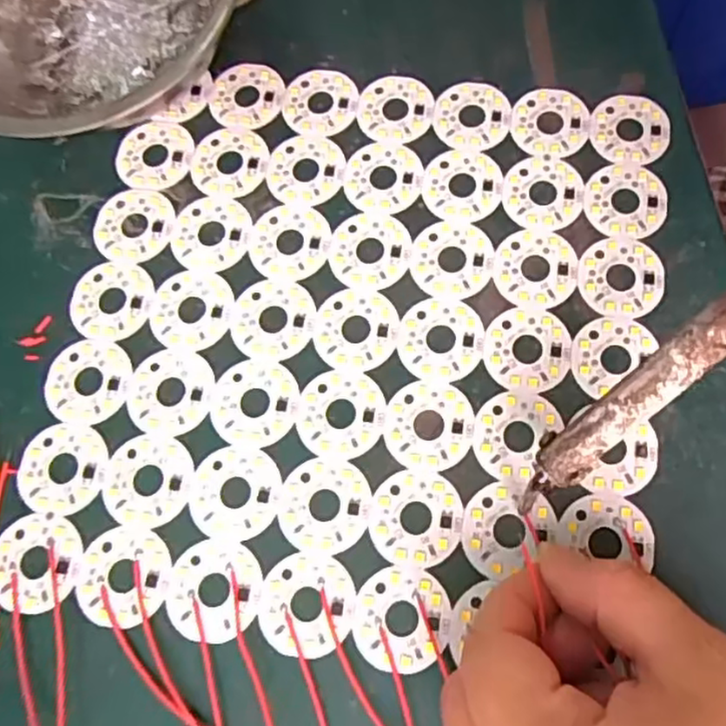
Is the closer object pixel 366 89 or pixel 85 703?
pixel 85 703

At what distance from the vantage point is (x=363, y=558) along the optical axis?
226 millimetres

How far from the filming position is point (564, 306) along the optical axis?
0.235 m

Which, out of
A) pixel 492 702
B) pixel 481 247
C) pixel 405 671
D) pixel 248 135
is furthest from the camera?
pixel 248 135

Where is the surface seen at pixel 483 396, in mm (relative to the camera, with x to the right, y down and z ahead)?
(42, 11, 232)

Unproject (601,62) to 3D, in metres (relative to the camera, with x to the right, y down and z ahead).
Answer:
(0.096, -0.121, 0.255)

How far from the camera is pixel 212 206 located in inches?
10.48

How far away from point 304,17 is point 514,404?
18.6 centimetres

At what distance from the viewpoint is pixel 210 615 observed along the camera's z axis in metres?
0.230

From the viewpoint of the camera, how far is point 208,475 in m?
0.241

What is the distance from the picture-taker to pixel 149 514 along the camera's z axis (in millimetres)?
241

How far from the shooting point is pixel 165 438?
0.247 metres

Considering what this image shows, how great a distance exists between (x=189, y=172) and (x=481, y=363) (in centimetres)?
13.8

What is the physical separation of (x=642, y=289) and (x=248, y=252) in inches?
5.76

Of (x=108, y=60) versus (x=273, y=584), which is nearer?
(x=273, y=584)

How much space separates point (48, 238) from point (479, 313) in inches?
6.70

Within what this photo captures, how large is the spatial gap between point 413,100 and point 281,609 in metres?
0.193

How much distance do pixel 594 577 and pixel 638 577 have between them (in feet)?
0.039

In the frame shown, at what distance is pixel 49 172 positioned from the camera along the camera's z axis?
281 millimetres

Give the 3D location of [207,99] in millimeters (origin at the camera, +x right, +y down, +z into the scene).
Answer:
(-62, -108, 279)

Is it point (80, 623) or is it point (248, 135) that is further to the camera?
point (248, 135)

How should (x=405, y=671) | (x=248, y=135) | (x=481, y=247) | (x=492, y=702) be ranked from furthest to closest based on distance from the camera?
(x=248, y=135) > (x=481, y=247) > (x=405, y=671) > (x=492, y=702)

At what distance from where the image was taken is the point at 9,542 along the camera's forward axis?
0.809 feet
